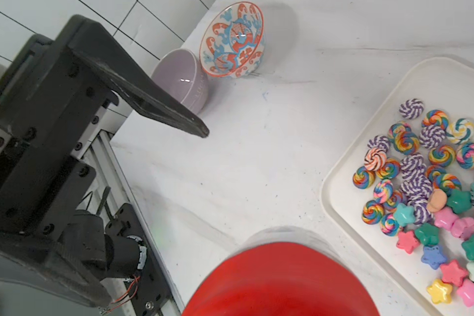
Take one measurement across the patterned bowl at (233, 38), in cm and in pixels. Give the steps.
True size ≈ 10.4 cm
Edges: (202, 39), (263, 39)
Size in the image = 263 − 202 = 61 px
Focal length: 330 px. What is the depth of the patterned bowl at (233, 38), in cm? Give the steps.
Distance from the camera = focal length × true size / size in the image = 330 × 10.4 / 61 = 56.3 cm
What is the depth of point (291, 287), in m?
0.082
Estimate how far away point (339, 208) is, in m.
0.412
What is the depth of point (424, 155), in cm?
37.7
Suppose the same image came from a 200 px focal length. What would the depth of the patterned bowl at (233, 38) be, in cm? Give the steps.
Distance from the camera = focal length × true size / size in the image = 200 × 10.4 / 61 = 34.1 cm
